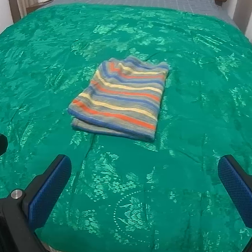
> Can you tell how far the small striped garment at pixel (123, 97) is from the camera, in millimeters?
399 millimeters.
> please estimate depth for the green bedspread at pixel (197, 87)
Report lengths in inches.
18.9 inches.
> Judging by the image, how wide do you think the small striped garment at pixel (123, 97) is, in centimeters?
18.2 centimeters.
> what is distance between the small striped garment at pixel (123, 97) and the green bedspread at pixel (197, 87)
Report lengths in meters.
0.221 meters.
